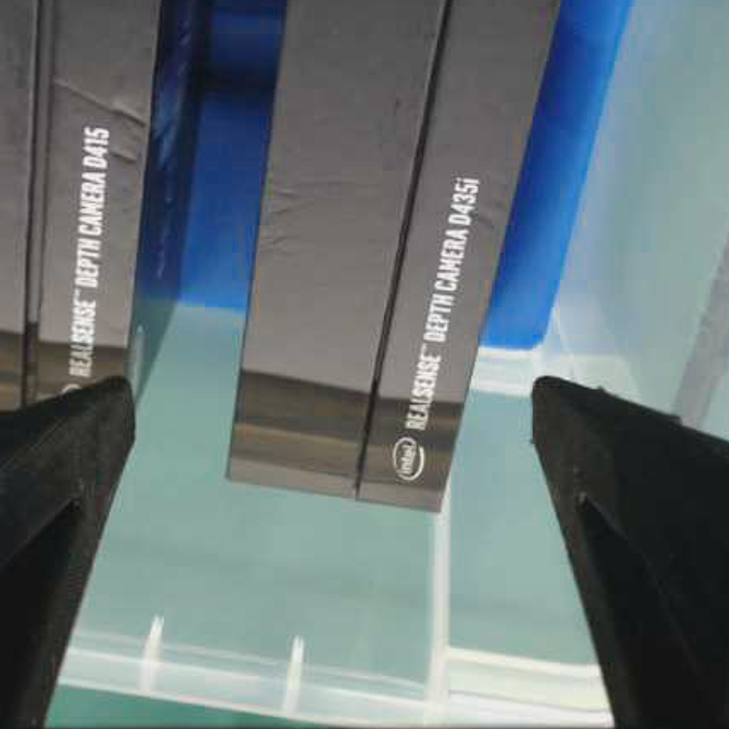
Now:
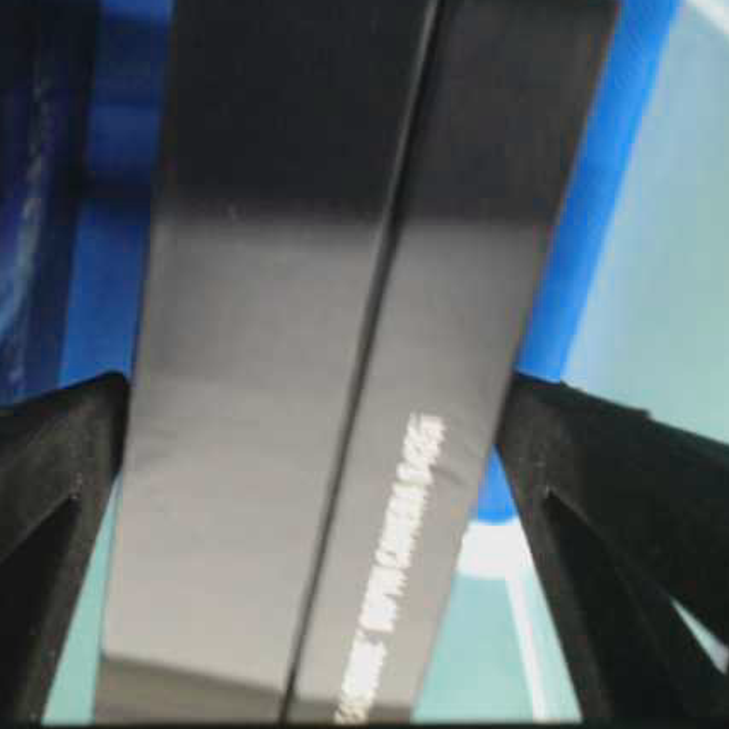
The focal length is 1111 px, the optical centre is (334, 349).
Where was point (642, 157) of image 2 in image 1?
[628, 33]
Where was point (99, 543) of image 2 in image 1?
[221, 351]
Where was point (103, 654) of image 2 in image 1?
[243, 371]
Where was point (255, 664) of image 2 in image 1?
[350, 375]
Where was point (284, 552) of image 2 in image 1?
[370, 284]
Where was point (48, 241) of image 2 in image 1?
[188, 106]
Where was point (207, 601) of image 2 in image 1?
[317, 325]
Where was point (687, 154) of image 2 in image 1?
[656, 20]
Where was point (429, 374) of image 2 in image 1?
[468, 144]
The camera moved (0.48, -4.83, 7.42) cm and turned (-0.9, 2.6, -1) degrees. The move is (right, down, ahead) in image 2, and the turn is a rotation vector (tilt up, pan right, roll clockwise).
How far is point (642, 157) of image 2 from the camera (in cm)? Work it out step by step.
Same point in image 1: (628, 33)
Lens distortion: small
Without the rotation = (628, 33) rotated by (0.9, -2.6, 1) degrees = (581, 22)
Parallax in y = 22 − 157 = -135 px
Pixels from centre = 22 − 349 = -327 px
Depth = (focal length × move down − pixels from centre × move ahead) ÷ parallax = (1111 × (-4.83) − (-327) × 7.42) ÷ (-135) = (-5366.13 − (-2426.34)) ÷ (-135) = -2939.79 ÷ (-135) = 21.8 cm
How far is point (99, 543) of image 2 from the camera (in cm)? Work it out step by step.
Same point in image 1: (221, 351)
Lens distortion: small
Without the rotation = (221, 351) rotated by (0.9, -2.6, 1) degrees = (170, 331)
Parallax in y = 331 − 543 = -212 px
Pixels from centre = 331 − 349 = -18 px
Depth = (focal length × move down − pixels from centre × move ahead) ÷ parallax = (1111 × (-4.83) − (-18) × 7.42) ÷ (-212) = (-5366.13 − (-133.56)) ÷ (-212) = -5232.57 ÷ (-212) = 24.7 cm
